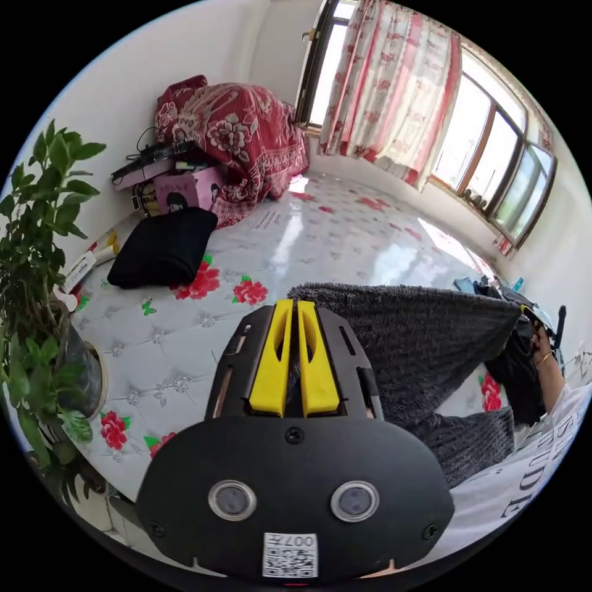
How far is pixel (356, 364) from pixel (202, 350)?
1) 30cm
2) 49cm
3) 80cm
1
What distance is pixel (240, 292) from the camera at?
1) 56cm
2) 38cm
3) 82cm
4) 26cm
2
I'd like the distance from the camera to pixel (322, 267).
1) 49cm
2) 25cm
1
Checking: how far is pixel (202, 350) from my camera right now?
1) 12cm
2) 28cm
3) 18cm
2
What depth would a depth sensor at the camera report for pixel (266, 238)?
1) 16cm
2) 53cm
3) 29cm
2
